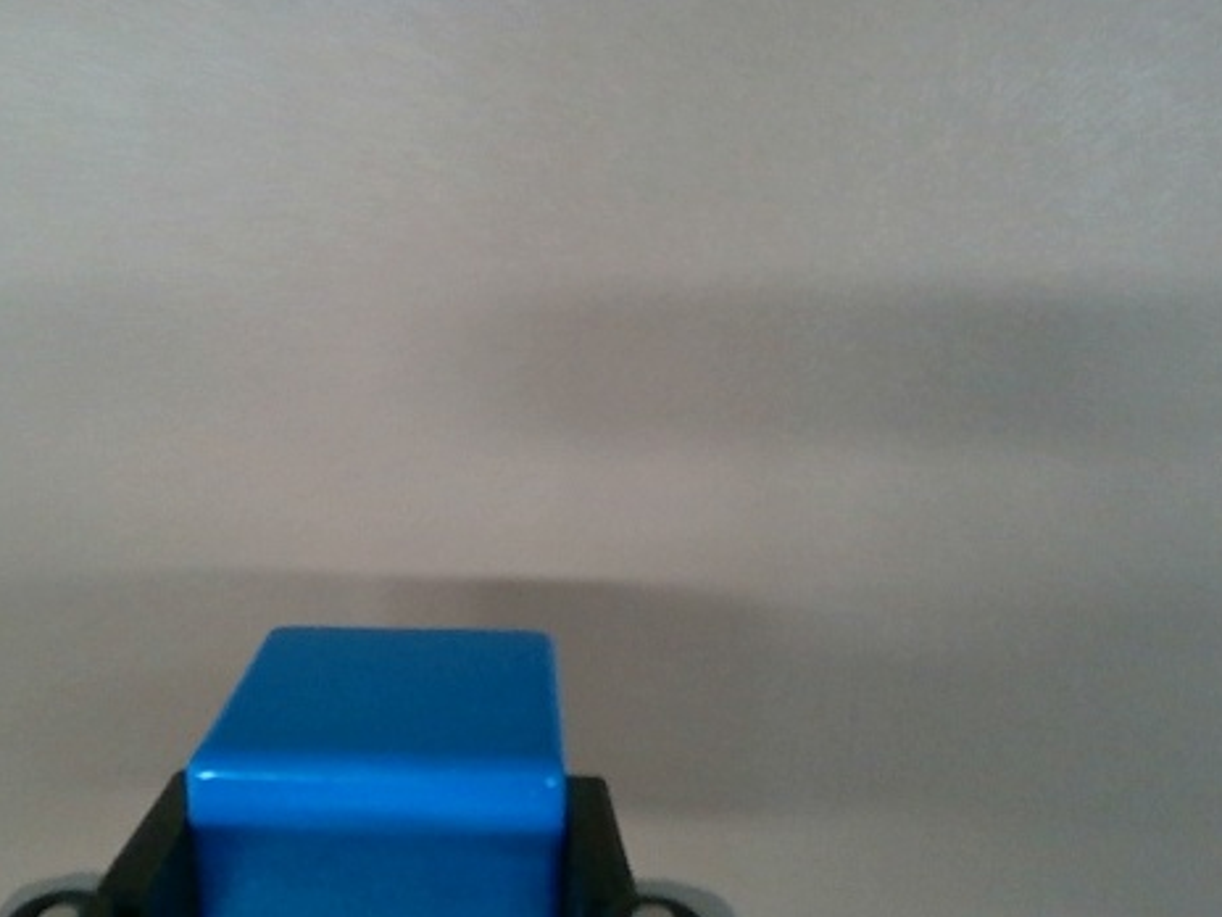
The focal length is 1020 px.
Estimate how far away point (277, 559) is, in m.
0.232
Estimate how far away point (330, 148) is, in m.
0.209
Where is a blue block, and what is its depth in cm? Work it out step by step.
Location: (377, 783)
Opposite edges: (200, 847), (560, 854)
Span in pixels = sqrt((560 - 200)**2 + (854 - 847)**2) = 360 px
True span ~ 4.8 cm
Depth = focal length * true span / span in pixels = 1020 * 4.8 / 360 = 13.6 cm
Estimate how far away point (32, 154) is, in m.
0.215
